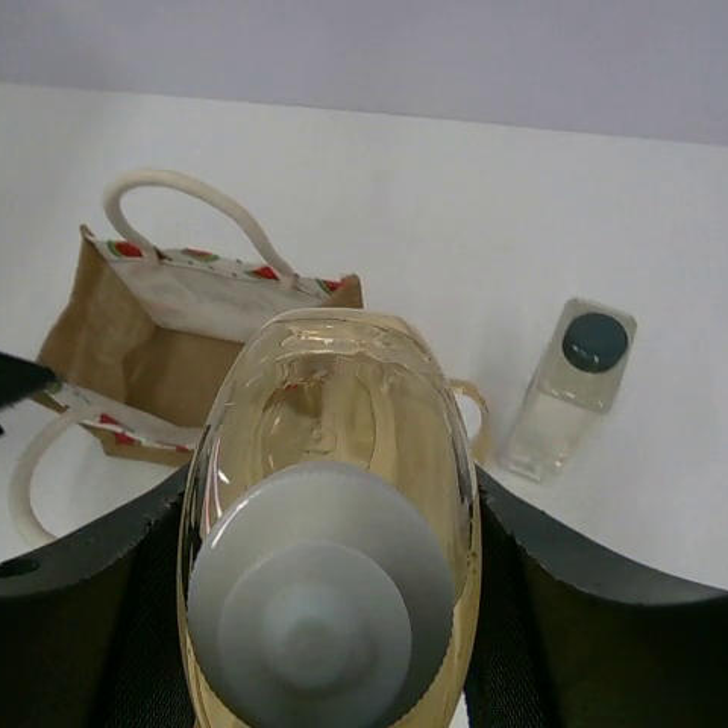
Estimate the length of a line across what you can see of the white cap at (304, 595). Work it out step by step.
True span: about 3.5 cm
Opposite edges: (188, 595), (454, 595)
Apparent span = 454 - 188 = 266 px
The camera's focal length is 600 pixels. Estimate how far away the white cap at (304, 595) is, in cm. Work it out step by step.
Depth = focal length * true span / apparent span = 600 * 3.5 / 266 = 7.9 cm
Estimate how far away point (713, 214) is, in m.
0.602
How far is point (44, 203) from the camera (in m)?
0.681
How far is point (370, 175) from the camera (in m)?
0.662
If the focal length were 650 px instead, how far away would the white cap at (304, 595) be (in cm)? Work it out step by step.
Depth = focal length * true span / apparent span = 650 * 3.5 / 266 = 8.6 cm
